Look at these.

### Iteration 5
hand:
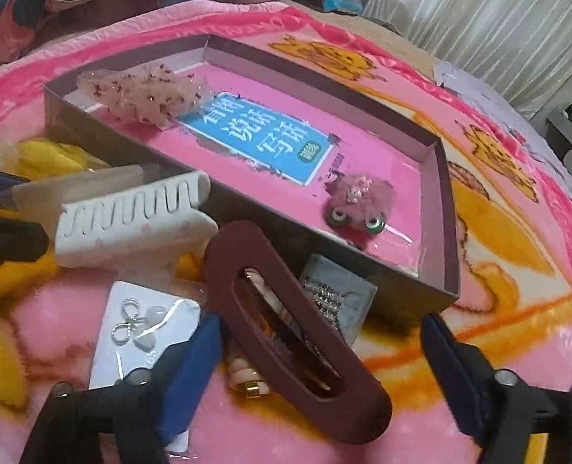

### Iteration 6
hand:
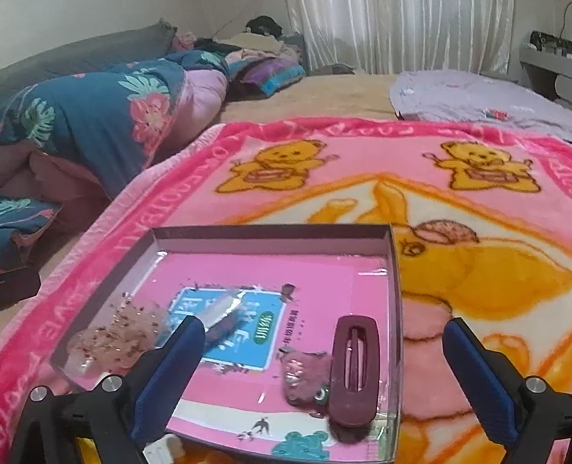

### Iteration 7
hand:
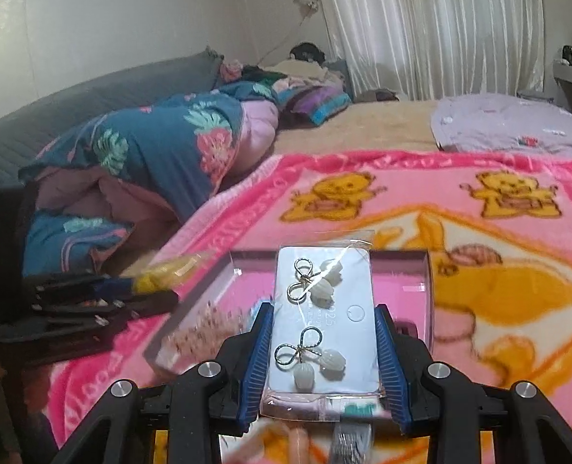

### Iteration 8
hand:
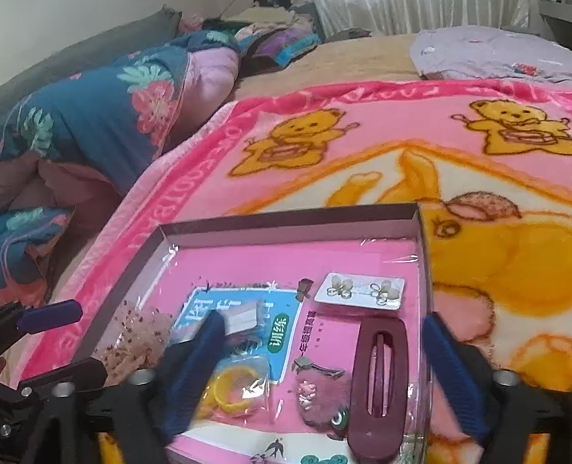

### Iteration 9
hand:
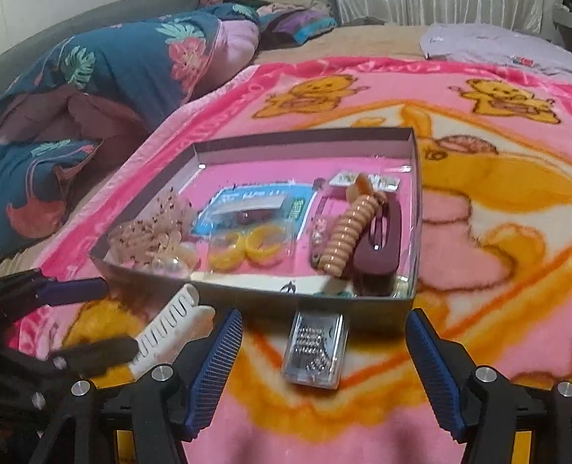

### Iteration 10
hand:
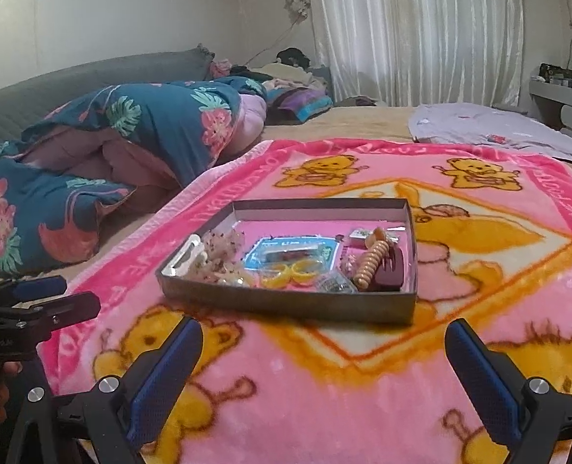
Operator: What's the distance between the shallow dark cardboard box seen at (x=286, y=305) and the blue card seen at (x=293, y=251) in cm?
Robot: roughly 9.8 cm
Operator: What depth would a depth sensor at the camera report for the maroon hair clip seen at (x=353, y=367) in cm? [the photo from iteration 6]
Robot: roughly 18.3 cm
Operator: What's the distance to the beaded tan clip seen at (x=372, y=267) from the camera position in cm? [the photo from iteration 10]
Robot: roughly 30.0 cm
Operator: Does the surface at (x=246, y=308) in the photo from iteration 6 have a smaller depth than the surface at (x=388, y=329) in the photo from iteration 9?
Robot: no
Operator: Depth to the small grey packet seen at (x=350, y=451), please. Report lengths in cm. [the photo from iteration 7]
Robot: roughly 18.2 cm
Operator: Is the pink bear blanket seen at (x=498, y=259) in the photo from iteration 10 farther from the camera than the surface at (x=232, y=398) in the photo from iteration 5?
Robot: yes
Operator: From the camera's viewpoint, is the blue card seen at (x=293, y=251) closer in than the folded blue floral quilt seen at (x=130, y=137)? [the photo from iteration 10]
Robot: yes
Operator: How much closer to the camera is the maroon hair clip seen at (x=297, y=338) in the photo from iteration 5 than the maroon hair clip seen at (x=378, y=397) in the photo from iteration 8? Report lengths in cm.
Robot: 3.6 cm
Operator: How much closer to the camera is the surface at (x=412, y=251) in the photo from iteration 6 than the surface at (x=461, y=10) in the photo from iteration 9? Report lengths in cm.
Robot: 137.4 cm
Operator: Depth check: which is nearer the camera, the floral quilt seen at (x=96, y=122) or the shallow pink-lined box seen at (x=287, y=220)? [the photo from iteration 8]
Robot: the shallow pink-lined box
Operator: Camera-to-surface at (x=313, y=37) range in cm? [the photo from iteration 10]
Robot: roughly 250.0 cm
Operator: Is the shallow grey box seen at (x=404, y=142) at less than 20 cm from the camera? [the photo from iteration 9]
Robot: no
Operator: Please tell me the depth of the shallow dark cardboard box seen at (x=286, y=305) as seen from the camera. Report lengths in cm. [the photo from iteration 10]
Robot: roughly 29.6 cm
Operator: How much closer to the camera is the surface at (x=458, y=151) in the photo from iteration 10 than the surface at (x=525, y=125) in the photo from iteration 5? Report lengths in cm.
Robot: 35.8 cm
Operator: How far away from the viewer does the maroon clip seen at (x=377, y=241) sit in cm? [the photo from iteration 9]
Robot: roughly 20.2 cm
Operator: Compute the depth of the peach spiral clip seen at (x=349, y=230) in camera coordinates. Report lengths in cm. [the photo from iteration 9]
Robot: roughly 19.8 cm
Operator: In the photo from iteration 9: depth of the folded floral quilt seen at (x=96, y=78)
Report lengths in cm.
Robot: roughly 45.4 cm
